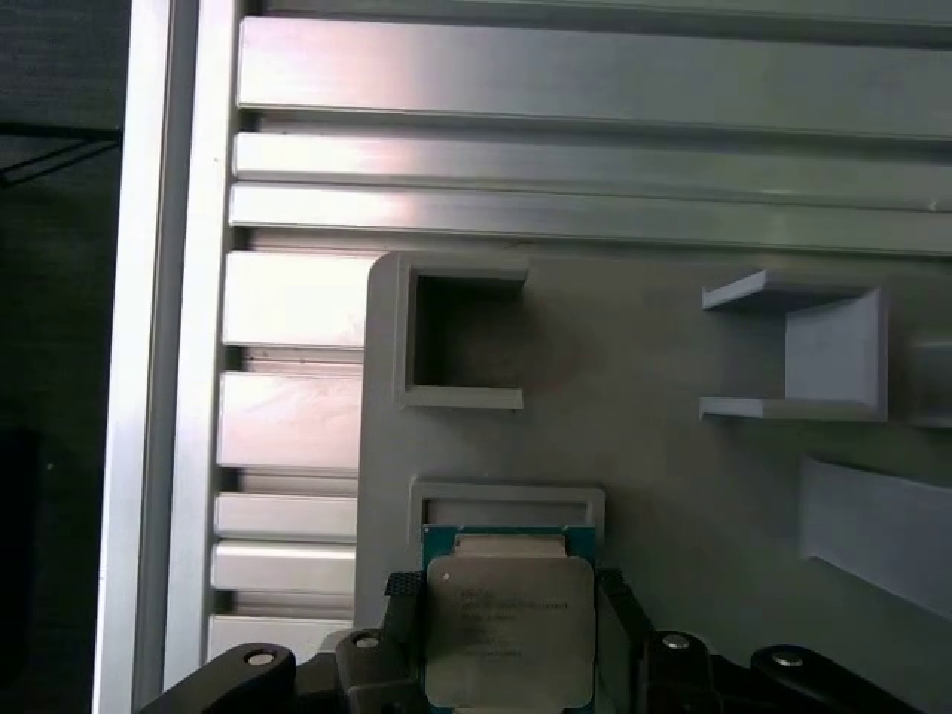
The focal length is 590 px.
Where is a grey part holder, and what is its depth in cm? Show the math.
Location: (838, 335)
Edges: (793, 420), (796, 276)
Apparent size = √((796 − 793)² + (420 − 276)²) = 144 px
Physical size ≈ 3.7 cm
Depth = focal length × physical size ÷ apparent size = 590 × 3.7 ÷ 144 = 15.2 cm
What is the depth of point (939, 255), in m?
0.20
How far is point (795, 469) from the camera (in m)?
0.19
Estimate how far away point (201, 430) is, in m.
0.19
